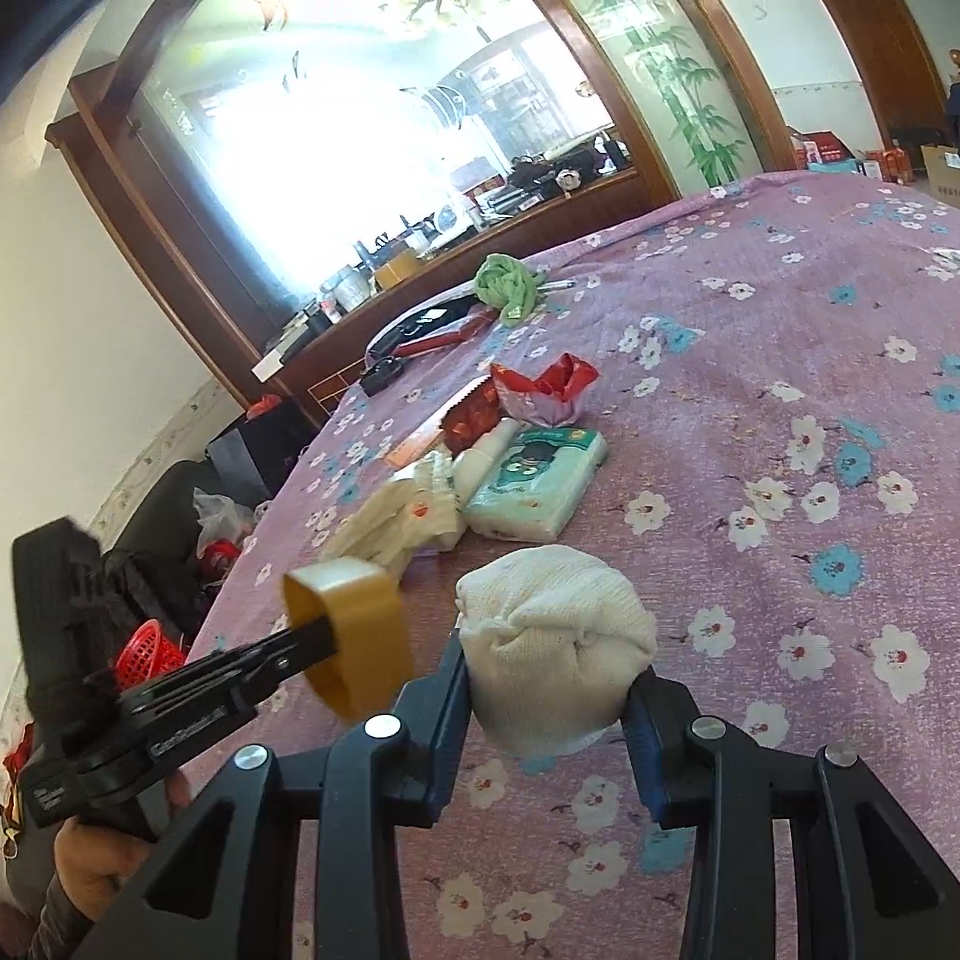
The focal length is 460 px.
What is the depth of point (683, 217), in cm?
52.8
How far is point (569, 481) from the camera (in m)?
0.23
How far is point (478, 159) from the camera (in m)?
0.76
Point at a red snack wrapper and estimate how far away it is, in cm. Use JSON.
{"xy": [546, 401], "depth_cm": 26.8}
